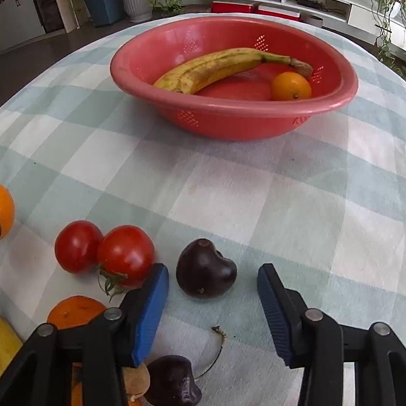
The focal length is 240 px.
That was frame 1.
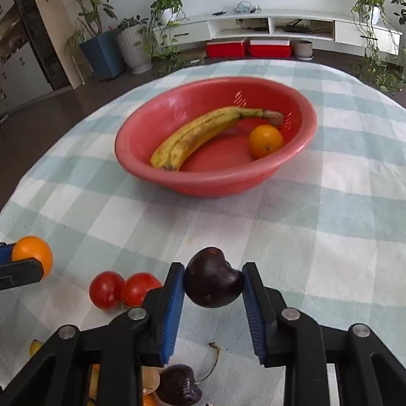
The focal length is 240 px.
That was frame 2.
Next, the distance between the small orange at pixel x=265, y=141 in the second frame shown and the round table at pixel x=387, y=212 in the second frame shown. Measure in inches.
5.3 inches

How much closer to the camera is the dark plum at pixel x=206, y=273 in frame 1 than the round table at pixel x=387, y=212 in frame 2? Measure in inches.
2.6 inches

